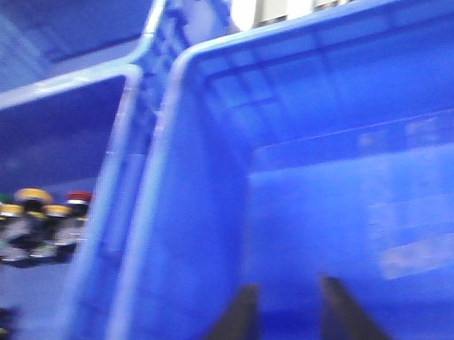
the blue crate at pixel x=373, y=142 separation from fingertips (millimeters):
415
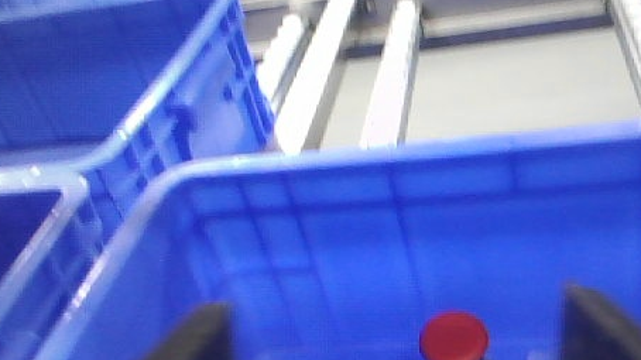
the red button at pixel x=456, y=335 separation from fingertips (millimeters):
288
